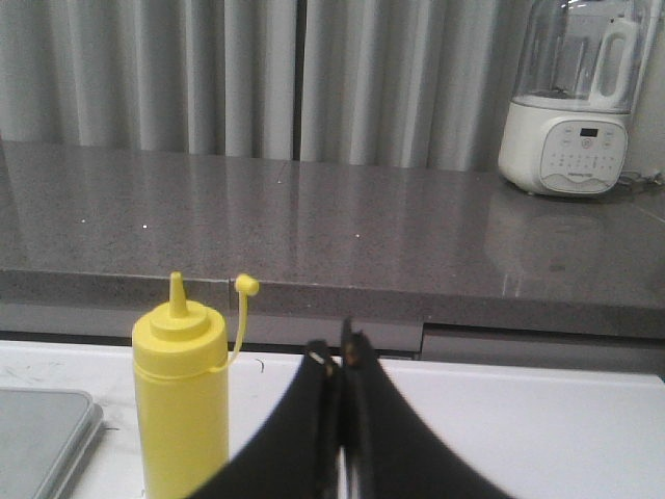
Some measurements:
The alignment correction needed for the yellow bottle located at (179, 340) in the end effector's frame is 10.2cm to the left and 10.9cm down.
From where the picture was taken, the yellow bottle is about 33.3cm away.
